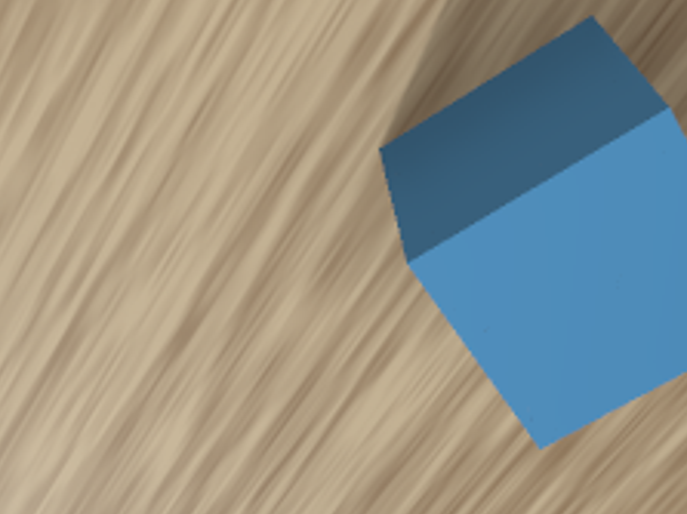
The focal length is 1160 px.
> Tell me if the spot at (7, 87) is farther away than the block seen at (571, 235). (yes/no)
yes
> Where along the depth axis is the spot at (361, 373), counting from the camera? Reply in plain English.
I'd estimate 12.4 inches.
> How much extra depth does the spot at (294, 417) have over the spot at (565, 35)? Reply in plain English.
Roughly 1.9 inches farther from the camera.
